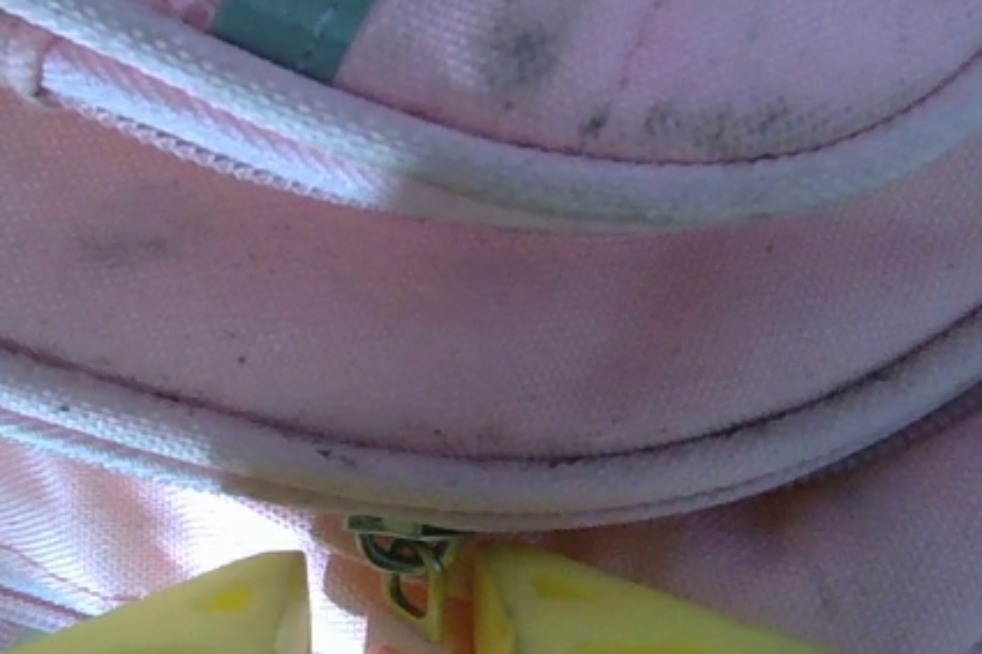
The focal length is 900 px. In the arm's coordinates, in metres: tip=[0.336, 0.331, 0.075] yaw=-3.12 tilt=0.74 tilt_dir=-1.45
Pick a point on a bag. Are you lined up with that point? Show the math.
Bag: pixel (548, 119)
Where the gripper would land if lowered vertically: (390, 589)
Offset right in the picture ≈ 0.017 m
Offset up in the picture ≈ 0.036 m
Picture right, in the arm's axes = (cos(yaw), sin(yaw)) = (cos(-3.12), sin(-3.12)) = (-1.000, -0.022)
Picture up, in the arm's axes = (-sin(yaw), cos(yaw)) = (0.022, -1.000)
Move = offset right × picture right + offset up × picture up = 0.017 × (-1.000, -0.022) + 0.036 × (0.022, -1.000) = (-0.016, -0.036) m
New position = tip + move = (0.336, 0.331) + (-0.016, -0.036) = (0.320, 0.295) m
Distance to move = √((-0.016)² + (-0.036)²) = 0.039 m
Lined up (within 0.02 m)? 0.039 ≥ 0.02, so no
